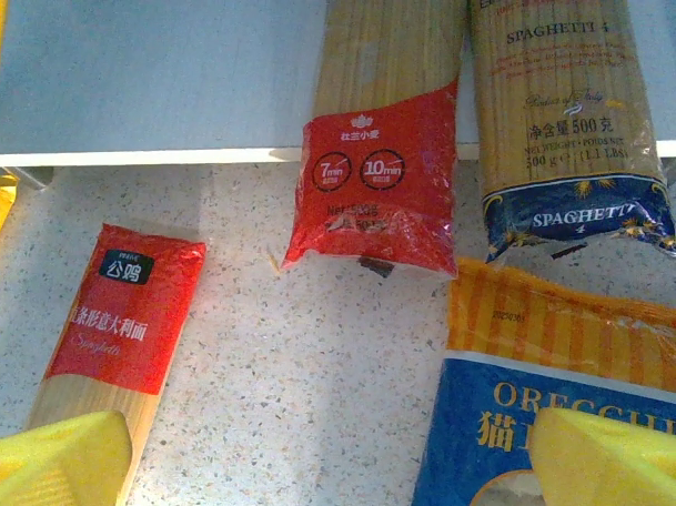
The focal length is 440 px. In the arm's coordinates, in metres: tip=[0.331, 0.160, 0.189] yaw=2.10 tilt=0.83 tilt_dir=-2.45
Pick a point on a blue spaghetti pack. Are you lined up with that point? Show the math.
Blue spaghetti pack: at (571, 134)
Spot straight below the gripper: (379, 431)
Offset right in the image ~ 0.097 m
Offset up in the image ~ 0.123 m
Image right, in the arm's axes = (cos(yaw), sin(yaw)) = (cos(2.10), sin(2.10)) = (-0.505, 0.863)
Image up, in the arm's axes = (-sin(yaw), cos(yaw)) = (-0.863, -0.505)
Move = offset right * image right + offset up * image up = 0.097 * (-0.505, 0.863) + 0.123 * (-0.863, -0.505) = (-0.155, 0.022) m
New position = tip + move = (0.331, 0.160) + (-0.155, 0.022) = (0.176, 0.182) m
Distance to move = sqrt((-0.155)**2 + 0.022**2) = 0.157 m
Lined up (within 0.02 m)? 0.157 >= 0.02, so no
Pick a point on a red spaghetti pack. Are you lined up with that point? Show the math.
Red spaghetti pack: at (380, 183)
Spot straight below the gripper: (379, 431)
Offset right in the image ~ 0.012 m
Offset up in the image ~ 0.108 m
Image right, in the arm's axes = (cos(yaw), sin(yaw)) = (cos(2.10), sin(2.10)) = (-0.505, 0.863)
Image up, in the arm's axes = (-sin(yaw), cos(yaw)) = (-0.863, -0.505)
Move = offset right * image right + offset up * image up = 0.012 * (-0.505, 0.863) + 0.108 * (-0.863, -0.505) = (-0.099, -0.044) m
New position = tip + move = (0.331, 0.160) + (-0.099, -0.044) = (0.232, 0.116) m
Distance to move = sqrt((-0.099)**2 + (-0.044)**2) = 0.108 m
Lined up (within 0.02 m)? 0.108 >= 0.02, so no
